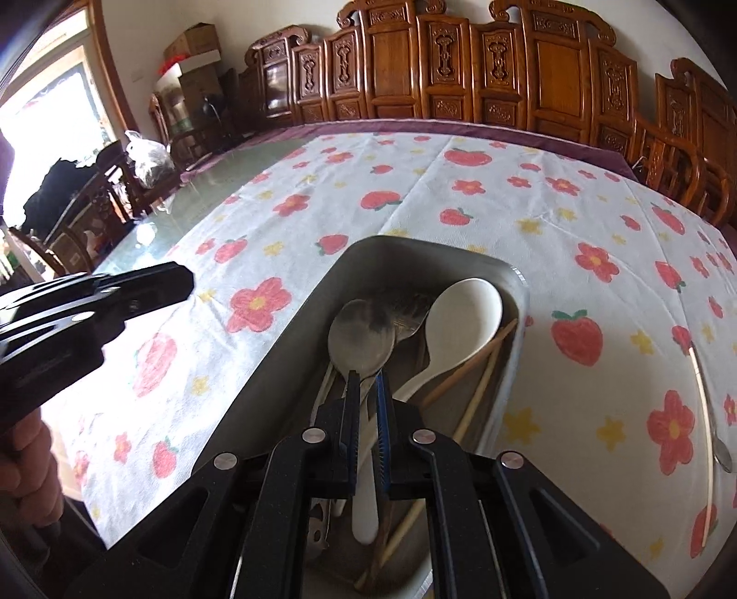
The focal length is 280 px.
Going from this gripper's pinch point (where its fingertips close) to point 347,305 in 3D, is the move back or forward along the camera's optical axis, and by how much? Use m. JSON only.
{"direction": "forward", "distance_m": 0.067}

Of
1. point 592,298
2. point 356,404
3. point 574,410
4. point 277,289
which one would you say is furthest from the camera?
point 277,289

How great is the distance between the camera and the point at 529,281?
21.5cm

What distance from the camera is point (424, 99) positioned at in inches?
36.45

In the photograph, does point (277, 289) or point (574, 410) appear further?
point (277, 289)

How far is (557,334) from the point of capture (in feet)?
0.59

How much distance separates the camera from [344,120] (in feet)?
3.63

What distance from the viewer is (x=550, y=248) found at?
236mm

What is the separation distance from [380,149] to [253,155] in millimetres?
380

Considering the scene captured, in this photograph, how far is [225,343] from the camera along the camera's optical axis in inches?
9.02

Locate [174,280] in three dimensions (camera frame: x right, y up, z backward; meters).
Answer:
(-0.095, 0.015, -0.117)

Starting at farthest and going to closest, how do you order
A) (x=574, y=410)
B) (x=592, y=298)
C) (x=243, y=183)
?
1. (x=243, y=183)
2. (x=592, y=298)
3. (x=574, y=410)

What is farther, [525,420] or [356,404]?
[525,420]

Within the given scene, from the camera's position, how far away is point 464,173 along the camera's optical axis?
0.35 metres

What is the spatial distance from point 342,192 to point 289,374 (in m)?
0.28

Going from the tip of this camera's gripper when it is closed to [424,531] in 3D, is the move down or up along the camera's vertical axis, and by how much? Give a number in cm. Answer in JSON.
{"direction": "down", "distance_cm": 8.4}

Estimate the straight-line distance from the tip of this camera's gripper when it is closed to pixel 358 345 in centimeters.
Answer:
5.6

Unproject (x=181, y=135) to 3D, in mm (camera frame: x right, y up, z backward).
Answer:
(-1047, 993, -1118)

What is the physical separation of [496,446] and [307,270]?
221mm

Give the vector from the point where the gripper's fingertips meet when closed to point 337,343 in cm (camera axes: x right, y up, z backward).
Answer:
(-2.0, 1.5, -5.5)

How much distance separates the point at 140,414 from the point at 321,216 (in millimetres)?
300

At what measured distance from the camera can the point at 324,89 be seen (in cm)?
108.4

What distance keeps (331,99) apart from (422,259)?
137.5 centimetres

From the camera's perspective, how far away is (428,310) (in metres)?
0.20

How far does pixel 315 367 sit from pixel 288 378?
1.07 inches

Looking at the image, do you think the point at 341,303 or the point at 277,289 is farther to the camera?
the point at 277,289

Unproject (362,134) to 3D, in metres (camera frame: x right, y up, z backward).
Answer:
(-0.009, 0.392, -0.546)
